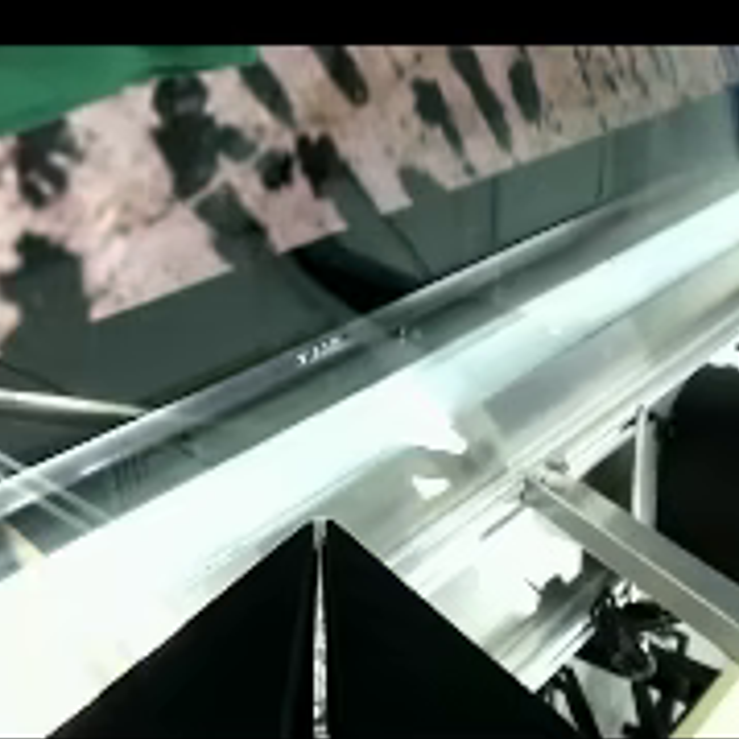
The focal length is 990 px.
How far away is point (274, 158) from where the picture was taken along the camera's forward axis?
0.379 m

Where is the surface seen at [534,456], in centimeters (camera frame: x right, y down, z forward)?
(9.1, 4.8, 54.9)

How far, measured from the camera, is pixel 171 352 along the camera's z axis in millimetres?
365

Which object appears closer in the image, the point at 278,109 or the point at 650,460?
the point at 278,109

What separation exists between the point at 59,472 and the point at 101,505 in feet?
0.068

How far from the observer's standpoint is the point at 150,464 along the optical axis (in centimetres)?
36.5

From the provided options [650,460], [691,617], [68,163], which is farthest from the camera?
[650,460]

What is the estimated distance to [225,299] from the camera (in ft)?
1.243

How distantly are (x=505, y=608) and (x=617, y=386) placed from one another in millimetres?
153

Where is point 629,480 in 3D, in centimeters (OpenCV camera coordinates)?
(16.2, 7.0, 62.7)

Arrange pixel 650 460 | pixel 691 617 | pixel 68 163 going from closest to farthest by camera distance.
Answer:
pixel 68 163, pixel 691 617, pixel 650 460

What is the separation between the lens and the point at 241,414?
39.7cm

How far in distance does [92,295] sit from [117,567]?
0.100 m

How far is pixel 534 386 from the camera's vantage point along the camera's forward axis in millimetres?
544

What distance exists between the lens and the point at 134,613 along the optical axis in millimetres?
364

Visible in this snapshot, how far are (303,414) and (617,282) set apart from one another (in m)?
0.250

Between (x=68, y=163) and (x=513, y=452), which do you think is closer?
(x=68, y=163)

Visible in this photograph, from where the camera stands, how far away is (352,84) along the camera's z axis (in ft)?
1.314

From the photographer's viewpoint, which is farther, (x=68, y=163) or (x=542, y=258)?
(x=542, y=258)

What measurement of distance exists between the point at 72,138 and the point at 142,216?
1.50 inches

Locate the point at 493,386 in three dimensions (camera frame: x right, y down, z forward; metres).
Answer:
(0.063, 0.008, 0.508)

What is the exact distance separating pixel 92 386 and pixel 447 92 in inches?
8.29

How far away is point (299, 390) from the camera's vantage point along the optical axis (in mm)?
419
